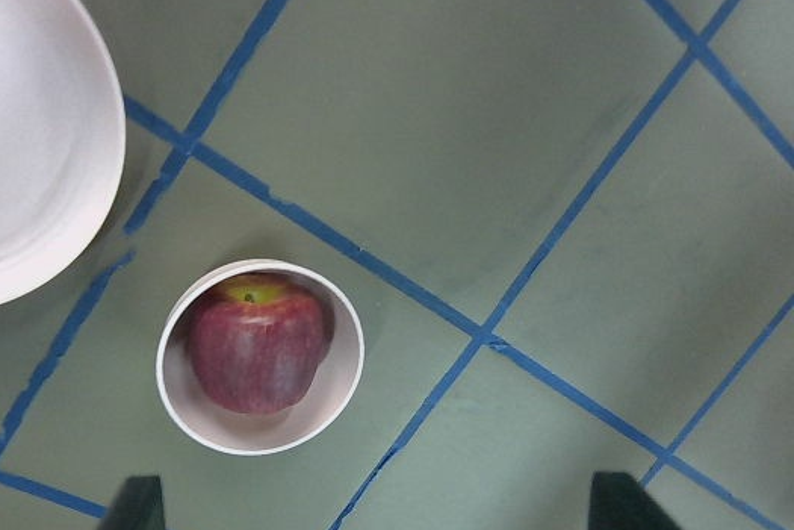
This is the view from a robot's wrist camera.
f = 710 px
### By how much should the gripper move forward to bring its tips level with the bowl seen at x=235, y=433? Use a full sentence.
Moving straight along its axis, the tool tip reaches the level of the bowl seen at x=235, y=433 after 10.0 in.

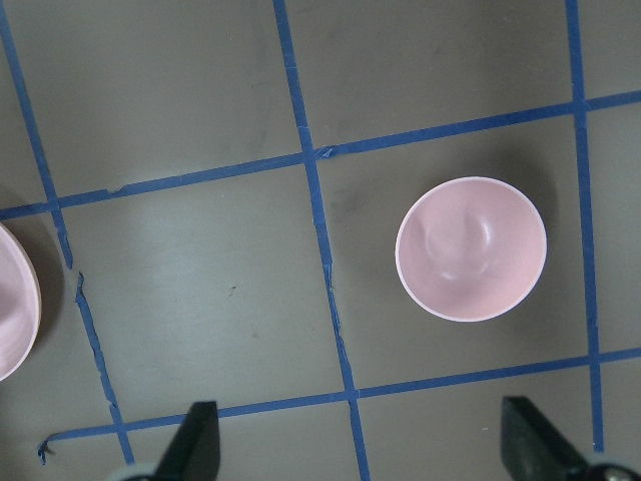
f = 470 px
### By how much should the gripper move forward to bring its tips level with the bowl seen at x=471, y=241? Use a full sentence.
Moving straight along its axis, the tool tip reaches the level of the bowl seen at x=471, y=241 after 10.4 in.

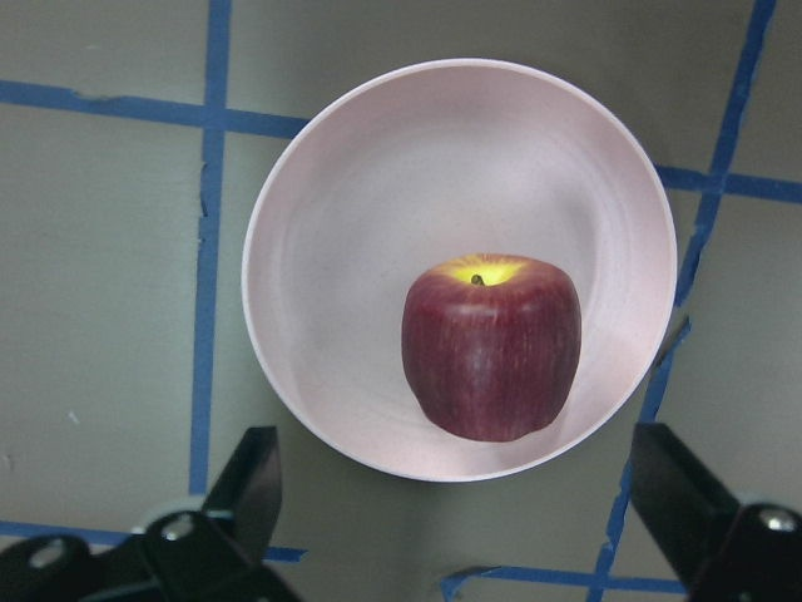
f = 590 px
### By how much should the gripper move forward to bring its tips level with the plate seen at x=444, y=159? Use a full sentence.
Moving straight along its axis, the tool tip reaches the level of the plate seen at x=444, y=159 after 5.1 in.

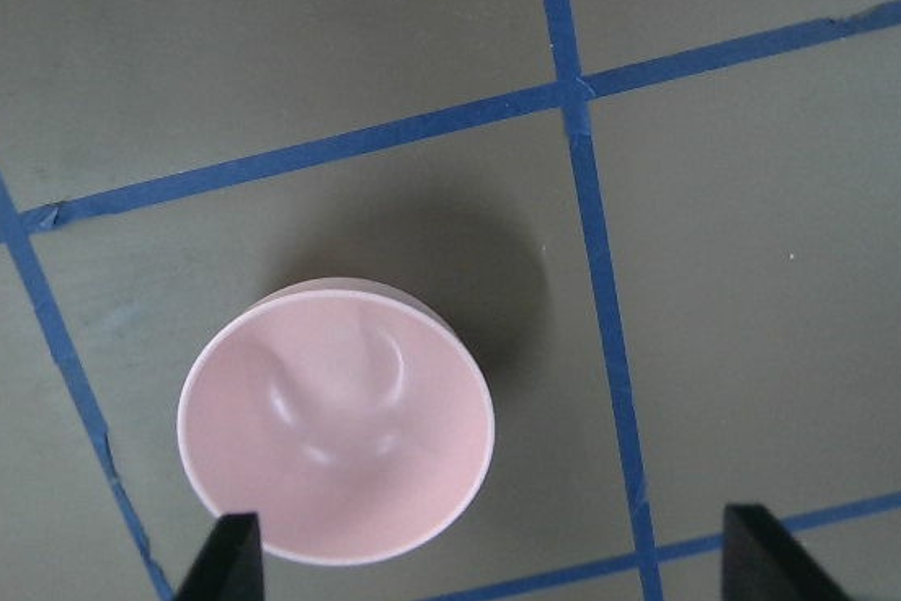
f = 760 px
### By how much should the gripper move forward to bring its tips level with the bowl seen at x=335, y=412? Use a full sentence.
Moving straight along its axis, the tool tip reaches the level of the bowl seen at x=335, y=412 after 6.9 in.

